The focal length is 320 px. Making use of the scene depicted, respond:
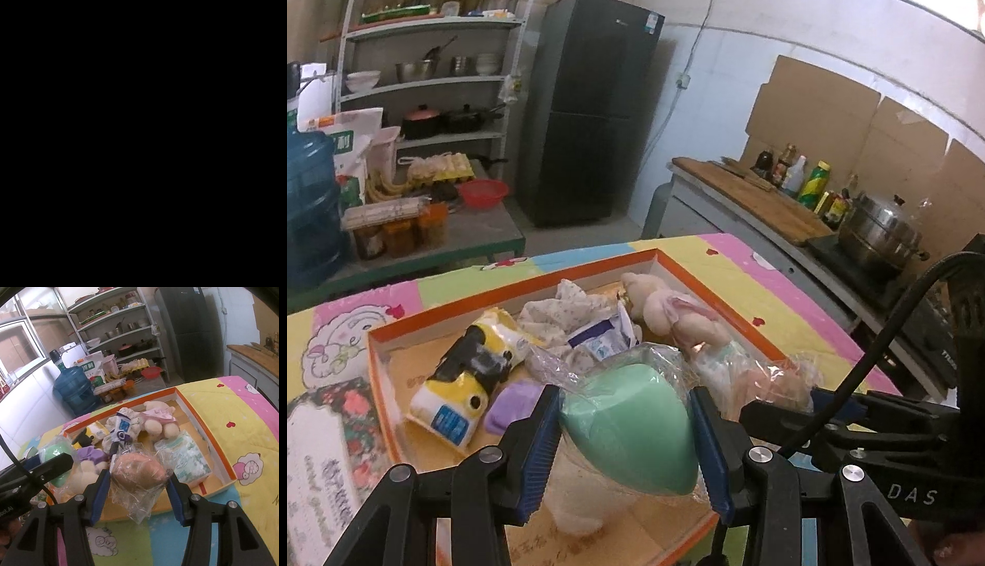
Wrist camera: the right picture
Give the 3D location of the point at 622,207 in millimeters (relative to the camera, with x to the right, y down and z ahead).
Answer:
(-101, -571, 2352)

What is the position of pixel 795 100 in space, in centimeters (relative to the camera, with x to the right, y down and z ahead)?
(74.4, -87.0, 118.5)

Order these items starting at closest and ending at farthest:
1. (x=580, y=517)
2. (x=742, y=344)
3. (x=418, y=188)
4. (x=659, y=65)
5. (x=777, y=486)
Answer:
1. (x=777, y=486)
2. (x=580, y=517)
3. (x=742, y=344)
4. (x=418, y=188)
5. (x=659, y=65)

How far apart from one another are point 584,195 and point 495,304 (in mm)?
1895

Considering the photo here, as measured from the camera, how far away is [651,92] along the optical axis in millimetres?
1907

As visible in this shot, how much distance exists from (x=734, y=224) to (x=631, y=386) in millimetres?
1005

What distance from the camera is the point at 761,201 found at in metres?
1.020

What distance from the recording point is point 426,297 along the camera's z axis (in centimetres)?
25.9

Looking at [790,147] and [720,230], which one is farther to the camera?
[790,147]

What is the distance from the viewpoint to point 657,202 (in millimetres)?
1606

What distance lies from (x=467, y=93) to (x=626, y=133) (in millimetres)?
1071

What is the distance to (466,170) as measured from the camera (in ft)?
3.761

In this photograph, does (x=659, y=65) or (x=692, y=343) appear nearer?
(x=692, y=343)

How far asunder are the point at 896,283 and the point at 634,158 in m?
1.795

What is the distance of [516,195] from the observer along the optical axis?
2135 millimetres

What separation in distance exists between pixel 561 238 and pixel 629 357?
75.36 inches

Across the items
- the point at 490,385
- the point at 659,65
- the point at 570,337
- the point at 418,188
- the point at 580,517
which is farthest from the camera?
the point at 659,65

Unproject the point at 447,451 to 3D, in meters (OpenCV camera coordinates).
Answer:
(-0.121, 0.105, 0.157)

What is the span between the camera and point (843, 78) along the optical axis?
3.161 feet

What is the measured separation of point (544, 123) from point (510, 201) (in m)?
0.705

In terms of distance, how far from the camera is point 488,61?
1.458 m

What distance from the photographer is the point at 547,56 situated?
1.465m

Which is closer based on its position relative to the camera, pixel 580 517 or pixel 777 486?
pixel 777 486
